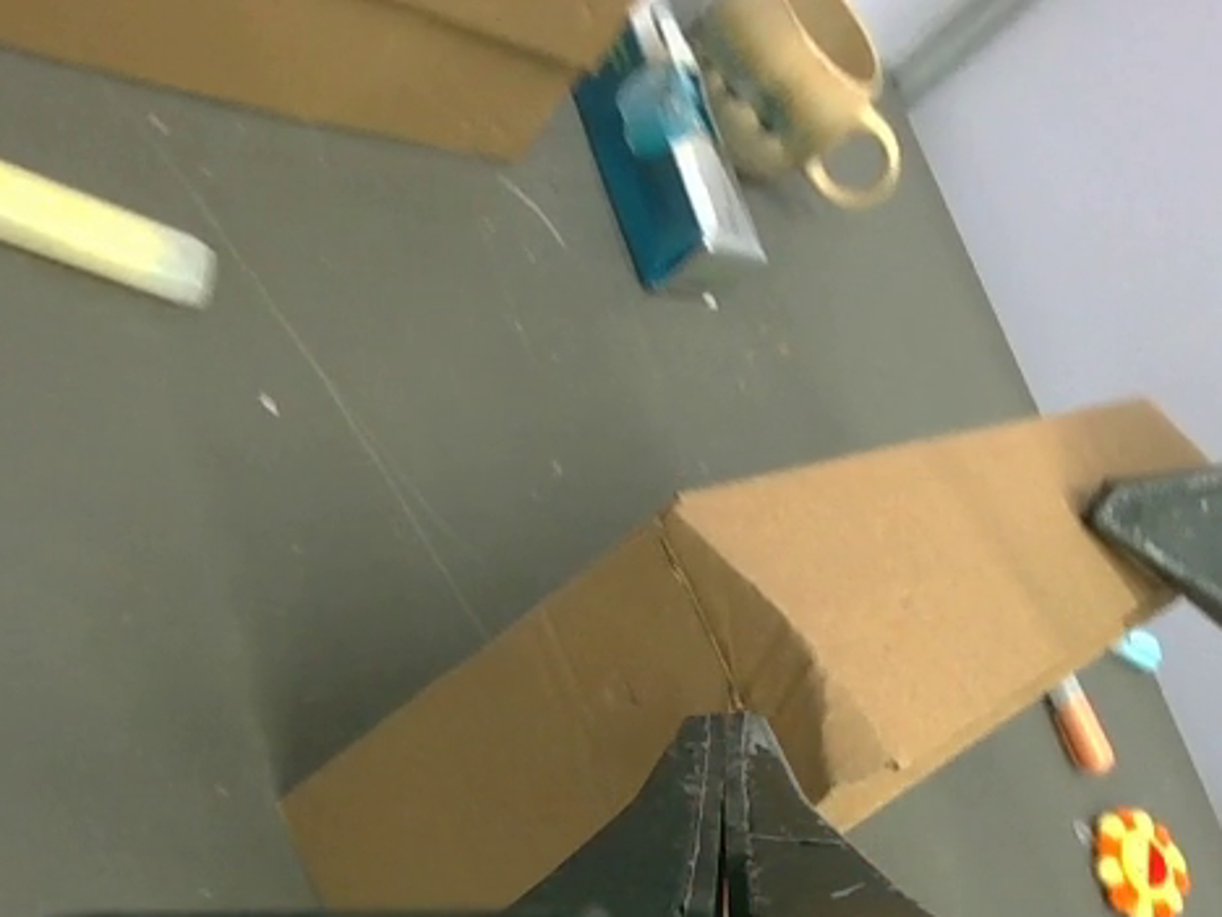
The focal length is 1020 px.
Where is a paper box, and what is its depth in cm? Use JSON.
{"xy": [889, 599], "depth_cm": 20.0}
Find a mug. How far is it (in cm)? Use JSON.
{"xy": [795, 77], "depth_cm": 51.8}
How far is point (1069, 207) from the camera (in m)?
0.796
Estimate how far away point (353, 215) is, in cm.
38.7
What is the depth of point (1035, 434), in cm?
28.9
